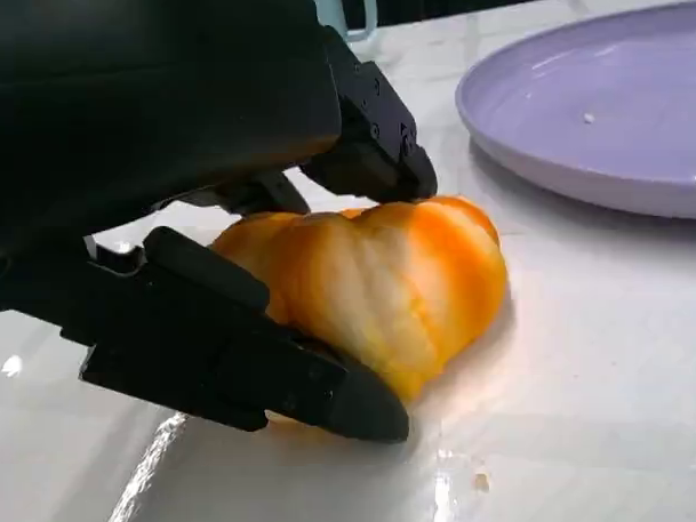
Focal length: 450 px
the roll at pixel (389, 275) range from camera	116 millimetres
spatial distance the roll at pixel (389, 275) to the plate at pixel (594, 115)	169 millimetres
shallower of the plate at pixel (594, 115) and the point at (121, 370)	the point at (121, 370)
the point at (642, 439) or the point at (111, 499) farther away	the point at (111, 499)
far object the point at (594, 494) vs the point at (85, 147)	the point at (594, 494)
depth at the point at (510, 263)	158 millimetres
